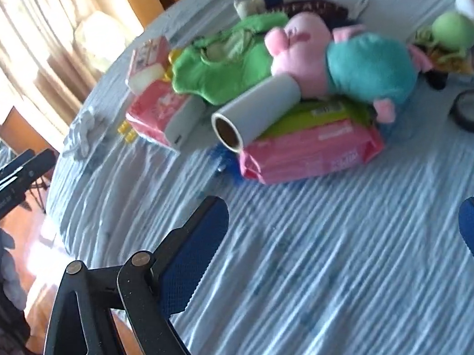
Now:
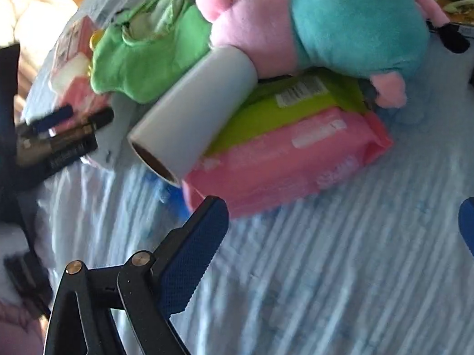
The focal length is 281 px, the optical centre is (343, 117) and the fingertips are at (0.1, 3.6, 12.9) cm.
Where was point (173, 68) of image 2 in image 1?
[241, 84]
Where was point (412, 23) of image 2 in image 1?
[403, 68]
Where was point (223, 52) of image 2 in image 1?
[280, 77]
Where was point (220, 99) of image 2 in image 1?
[274, 106]
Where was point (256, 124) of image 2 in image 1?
[296, 123]
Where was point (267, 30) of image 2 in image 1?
[310, 66]
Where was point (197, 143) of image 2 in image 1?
[258, 126]
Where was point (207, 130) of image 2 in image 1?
[264, 122]
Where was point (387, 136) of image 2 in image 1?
[384, 143]
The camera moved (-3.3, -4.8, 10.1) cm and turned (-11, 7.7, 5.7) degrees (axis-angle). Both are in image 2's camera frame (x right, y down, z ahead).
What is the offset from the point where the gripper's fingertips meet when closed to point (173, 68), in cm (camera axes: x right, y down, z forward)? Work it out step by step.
In image 1: (241, 84)
Lens distortion: too large to triangulate
Depth by eye ~ 24.1 cm
Right of the camera ~ -17.1 cm
Down from the camera ~ -4.9 cm
Offset = (right, down, depth) - fingertips = (-17.1, -4.9, 24.1) - (0.1, 3.6, 12.9) = (-17.2, -8.5, 11.2) cm
Would closing now pinch that exact spot? no
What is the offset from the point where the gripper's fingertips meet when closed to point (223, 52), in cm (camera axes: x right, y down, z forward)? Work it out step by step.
In image 1: (280, 77)
Lens distortion: too large to triangulate
Depth by eye ~ 18.6 cm
Right of the camera ~ -8.7 cm
Down from the camera ~ -4.7 cm
Offset = (right, down, depth) - fingertips = (-8.7, -4.7, 18.6) - (0.1, 3.6, 12.9) = (-8.8, -8.3, 5.7) cm
Would closing now pinch that exact spot? no
